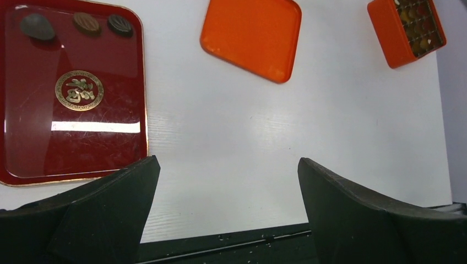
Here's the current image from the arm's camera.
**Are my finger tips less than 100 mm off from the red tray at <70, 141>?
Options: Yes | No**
No

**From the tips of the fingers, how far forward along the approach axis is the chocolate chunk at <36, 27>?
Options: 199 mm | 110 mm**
199 mm

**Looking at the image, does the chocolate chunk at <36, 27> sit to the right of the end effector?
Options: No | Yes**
No

